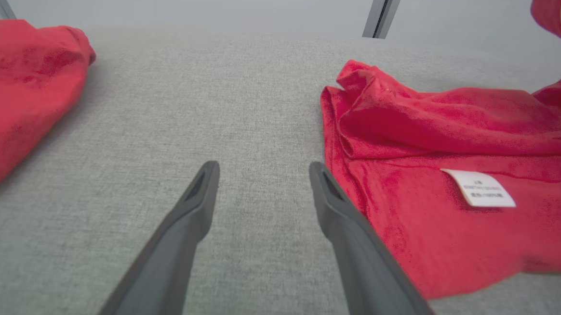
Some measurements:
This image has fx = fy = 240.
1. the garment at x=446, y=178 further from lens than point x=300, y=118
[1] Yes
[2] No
[2]
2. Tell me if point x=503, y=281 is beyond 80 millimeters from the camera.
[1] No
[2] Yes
[2]
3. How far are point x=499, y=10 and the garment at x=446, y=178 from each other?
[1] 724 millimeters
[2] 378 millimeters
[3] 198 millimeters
[1]
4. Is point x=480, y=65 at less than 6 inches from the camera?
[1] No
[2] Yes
[1]
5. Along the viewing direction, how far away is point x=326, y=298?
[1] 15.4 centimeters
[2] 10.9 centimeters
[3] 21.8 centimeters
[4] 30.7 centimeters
[2]
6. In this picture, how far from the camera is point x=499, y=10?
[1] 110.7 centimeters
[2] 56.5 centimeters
[2]
